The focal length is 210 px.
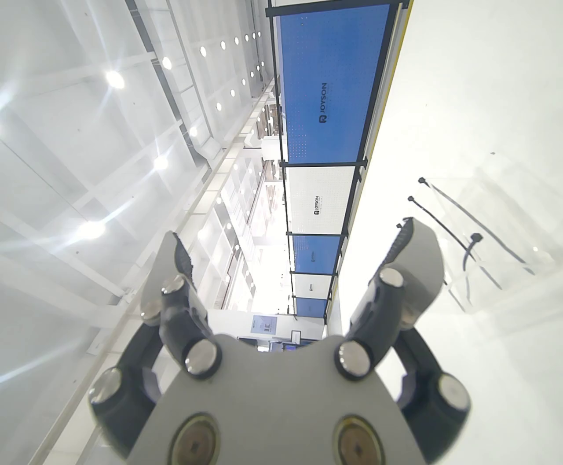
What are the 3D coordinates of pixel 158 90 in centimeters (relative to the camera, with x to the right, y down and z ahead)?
(-327.3, -337.6, 506.8)

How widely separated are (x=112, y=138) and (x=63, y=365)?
15.733 feet

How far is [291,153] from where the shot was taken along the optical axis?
2.507m

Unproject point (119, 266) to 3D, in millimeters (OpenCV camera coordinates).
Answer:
(-4449, 1202, 5231)

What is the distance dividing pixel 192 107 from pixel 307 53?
5954 millimetres

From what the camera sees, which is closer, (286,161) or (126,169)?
(286,161)

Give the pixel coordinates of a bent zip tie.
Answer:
(473, 239)

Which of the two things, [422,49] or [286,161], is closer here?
[422,49]

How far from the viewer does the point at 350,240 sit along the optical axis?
2.225 feet

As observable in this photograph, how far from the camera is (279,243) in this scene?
8589mm

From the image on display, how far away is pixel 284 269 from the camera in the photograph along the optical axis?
8.048 metres

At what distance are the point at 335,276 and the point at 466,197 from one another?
411.0 centimetres

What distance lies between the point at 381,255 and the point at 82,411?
19.792 feet

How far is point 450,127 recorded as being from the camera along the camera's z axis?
0.216 metres

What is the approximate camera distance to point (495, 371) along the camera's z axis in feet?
0.512

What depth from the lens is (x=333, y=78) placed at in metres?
1.954

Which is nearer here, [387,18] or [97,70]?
[387,18]

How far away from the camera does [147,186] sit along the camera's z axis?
561.7cm
